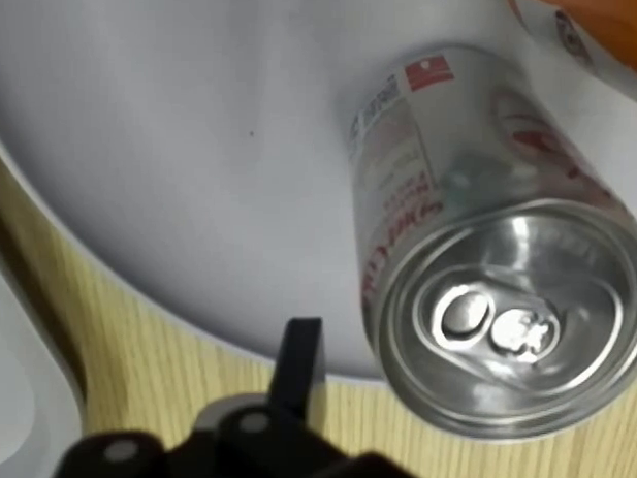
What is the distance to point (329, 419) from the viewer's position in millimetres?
279

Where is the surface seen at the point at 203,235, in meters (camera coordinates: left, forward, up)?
(0.036, 0.242, 0.001)

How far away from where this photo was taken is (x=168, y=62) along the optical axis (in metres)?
0.222

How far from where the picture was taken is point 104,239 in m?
0.234

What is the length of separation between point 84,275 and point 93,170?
4.1 cm

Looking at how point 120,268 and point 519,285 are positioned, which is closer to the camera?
point 519,285

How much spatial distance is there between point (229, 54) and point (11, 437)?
16.0 cm

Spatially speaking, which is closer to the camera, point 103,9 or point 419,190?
point 419,190

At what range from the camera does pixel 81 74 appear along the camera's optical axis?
0.222 metres

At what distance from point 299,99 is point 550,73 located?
0.075 m

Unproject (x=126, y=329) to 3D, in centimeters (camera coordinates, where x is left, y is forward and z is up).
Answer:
(6.5, 26.3, -3.1)

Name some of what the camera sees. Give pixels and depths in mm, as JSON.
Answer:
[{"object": "round grey plate", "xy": [184, 134], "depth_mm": 230}, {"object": "silver can", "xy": [482, 164], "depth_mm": 140}]

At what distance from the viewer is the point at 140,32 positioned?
218 millimetres

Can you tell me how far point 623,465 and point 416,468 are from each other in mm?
83

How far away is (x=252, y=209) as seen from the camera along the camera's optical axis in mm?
240

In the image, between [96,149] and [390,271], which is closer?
[390,271]

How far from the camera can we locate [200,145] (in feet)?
0.760

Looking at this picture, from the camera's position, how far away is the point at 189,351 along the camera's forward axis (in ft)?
0.874
